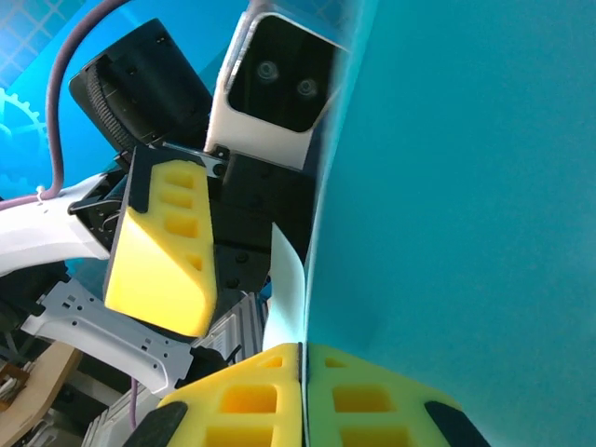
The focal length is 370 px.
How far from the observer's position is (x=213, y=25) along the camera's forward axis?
58.9 centimetres

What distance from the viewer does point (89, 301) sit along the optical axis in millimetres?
441

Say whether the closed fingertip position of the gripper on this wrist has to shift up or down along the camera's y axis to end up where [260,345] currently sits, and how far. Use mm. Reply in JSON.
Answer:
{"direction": "down", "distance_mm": 187}

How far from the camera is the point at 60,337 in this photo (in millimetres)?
415

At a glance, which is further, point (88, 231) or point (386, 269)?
point (88, 231)

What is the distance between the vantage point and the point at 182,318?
4.08 inches

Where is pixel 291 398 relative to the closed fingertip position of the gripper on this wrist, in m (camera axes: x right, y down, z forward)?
(-0.003, -0.004, -0.028)

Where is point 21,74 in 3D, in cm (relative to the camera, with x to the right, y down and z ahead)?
(-40.6, -22.4, 52.7)

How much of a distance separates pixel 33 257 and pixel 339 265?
31.0 centimetres

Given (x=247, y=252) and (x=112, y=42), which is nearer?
(x=247, y=252)

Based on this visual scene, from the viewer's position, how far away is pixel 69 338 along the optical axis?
0.42 meters

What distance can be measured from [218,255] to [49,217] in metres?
0.19

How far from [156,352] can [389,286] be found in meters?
0.41

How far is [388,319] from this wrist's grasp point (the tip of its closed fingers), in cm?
6.4

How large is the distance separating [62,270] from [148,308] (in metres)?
0.40

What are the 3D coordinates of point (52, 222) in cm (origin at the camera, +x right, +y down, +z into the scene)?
(-19.6, -0.4, 28.7)

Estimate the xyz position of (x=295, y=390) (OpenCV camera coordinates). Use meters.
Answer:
(-0.001, 0.030, 0.067)

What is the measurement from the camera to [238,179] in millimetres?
170

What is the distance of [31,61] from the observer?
524 mm

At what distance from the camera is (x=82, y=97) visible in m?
0.21

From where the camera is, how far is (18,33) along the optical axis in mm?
507

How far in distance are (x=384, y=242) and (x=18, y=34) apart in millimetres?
628

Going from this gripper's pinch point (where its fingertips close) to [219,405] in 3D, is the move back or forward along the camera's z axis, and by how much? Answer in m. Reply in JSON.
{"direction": "back", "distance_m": 0.028}

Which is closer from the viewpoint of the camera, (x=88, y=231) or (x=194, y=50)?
(x=88, y=231)

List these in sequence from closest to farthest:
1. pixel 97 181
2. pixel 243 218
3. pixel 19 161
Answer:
pixel 243 218 < pixel 97 181 < pixel 19 161

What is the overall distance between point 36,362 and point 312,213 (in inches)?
91.40

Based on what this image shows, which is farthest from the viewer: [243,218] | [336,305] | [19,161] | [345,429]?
[19,161]
